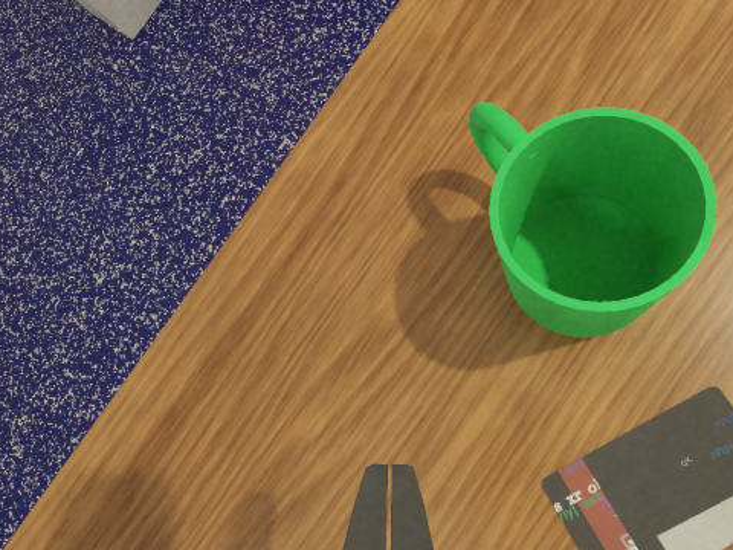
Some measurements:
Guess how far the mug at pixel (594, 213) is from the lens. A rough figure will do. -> 242mm.
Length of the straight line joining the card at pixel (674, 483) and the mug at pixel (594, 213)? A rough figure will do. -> 122mm.
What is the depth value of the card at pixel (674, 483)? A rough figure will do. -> 212mm.
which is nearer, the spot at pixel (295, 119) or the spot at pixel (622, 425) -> The spot at pixel (622, 425).
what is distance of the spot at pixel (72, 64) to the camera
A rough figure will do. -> 1751mm.
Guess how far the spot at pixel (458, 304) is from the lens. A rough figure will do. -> 258mm.
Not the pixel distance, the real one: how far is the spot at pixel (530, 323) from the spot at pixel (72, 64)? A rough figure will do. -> 1936mm.
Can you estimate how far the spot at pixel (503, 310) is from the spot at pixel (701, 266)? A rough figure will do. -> 90mm.
